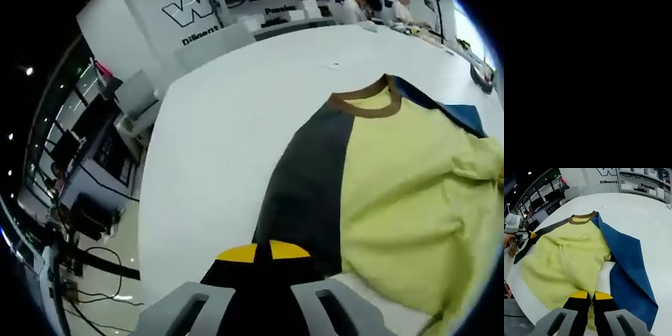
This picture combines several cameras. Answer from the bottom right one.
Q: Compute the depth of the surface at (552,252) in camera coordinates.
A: roughly 19.4 cm
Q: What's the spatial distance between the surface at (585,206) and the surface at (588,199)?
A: roughly 21.1 cm
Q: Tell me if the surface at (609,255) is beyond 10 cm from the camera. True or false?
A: true
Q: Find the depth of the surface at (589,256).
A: roughly 15.7 cm
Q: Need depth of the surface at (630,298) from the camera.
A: roughly 10.1 cm
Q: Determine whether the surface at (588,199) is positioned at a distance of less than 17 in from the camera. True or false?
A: false
